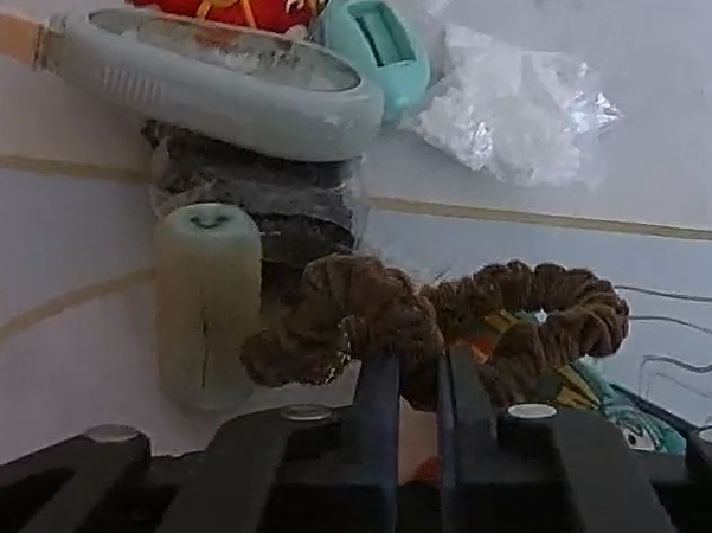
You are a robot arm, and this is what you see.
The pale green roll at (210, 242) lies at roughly 17 cm from the camera.
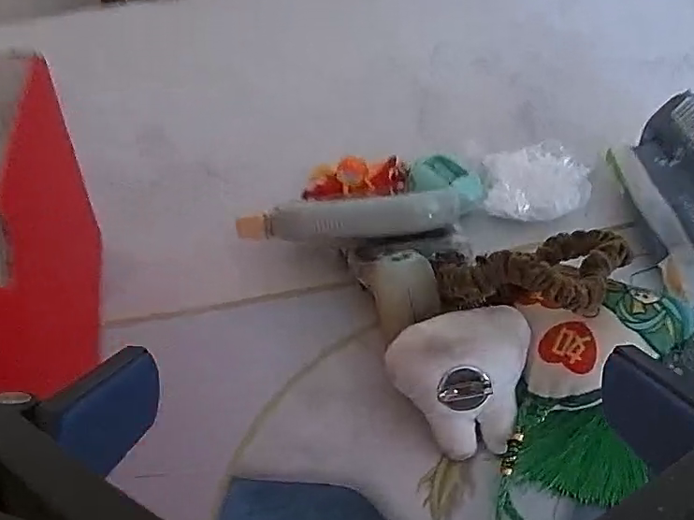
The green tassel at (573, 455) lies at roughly 25 cm from the camera.
